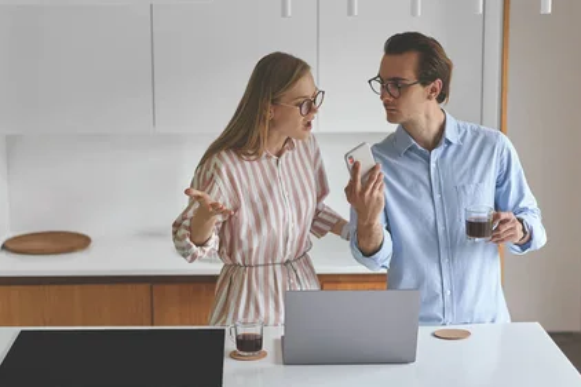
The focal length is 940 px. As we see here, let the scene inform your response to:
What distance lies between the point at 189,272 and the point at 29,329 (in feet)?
4.24

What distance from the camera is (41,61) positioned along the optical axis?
13.3ft

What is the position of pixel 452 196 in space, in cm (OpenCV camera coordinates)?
(49, 1, 286)

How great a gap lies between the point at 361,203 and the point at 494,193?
545mm

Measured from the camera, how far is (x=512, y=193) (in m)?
2.91

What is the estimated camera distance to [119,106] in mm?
4102

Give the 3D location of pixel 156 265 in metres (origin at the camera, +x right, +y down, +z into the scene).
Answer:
(-0.57, 0.31, 4.01)

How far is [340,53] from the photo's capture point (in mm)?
4096

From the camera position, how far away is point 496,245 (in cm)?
292

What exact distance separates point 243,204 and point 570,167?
2991 mm

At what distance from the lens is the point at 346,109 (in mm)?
4137

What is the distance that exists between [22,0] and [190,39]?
72 cm

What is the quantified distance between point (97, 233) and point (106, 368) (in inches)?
88.4

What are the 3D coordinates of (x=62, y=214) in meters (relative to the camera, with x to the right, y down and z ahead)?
(-1.10, 0.10, 4.54)

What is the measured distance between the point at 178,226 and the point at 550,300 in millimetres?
3331

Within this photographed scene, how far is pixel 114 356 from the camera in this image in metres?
2.48

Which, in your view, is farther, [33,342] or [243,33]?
[243,33]

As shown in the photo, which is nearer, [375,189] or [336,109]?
[375,189]

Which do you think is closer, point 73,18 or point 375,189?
point 375,189

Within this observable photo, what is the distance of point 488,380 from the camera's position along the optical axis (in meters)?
2.32

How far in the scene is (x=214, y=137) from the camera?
4490 millimetres
